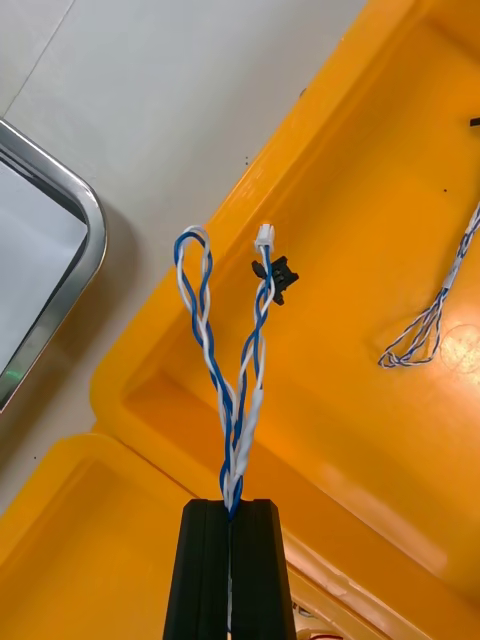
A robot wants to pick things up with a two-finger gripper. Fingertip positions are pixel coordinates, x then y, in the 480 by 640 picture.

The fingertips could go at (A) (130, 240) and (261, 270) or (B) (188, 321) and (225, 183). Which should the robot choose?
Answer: A

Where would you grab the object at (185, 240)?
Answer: [[163, 219], [231, 285]]

